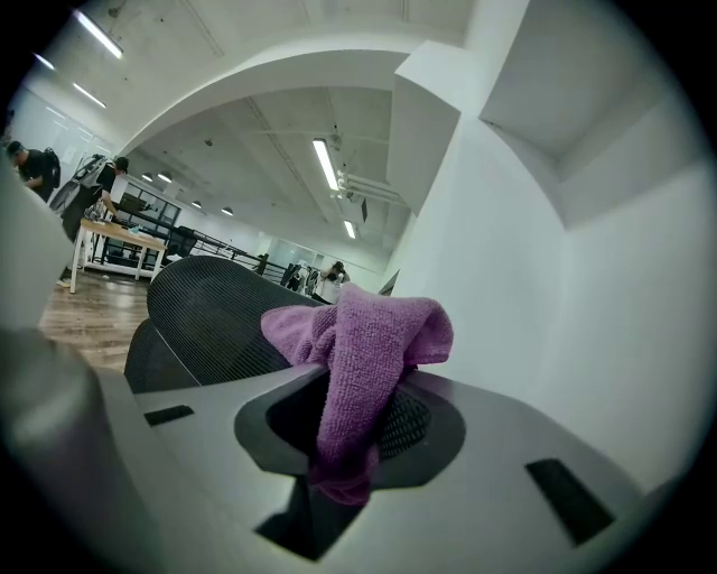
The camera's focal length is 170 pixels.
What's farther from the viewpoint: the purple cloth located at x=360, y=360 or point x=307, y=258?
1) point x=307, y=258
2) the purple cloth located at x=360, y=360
1)
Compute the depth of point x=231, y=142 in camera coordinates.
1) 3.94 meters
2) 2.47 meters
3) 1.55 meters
2)
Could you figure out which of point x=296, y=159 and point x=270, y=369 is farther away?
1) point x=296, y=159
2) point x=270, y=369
1)
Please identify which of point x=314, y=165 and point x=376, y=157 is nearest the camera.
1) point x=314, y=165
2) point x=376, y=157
2)
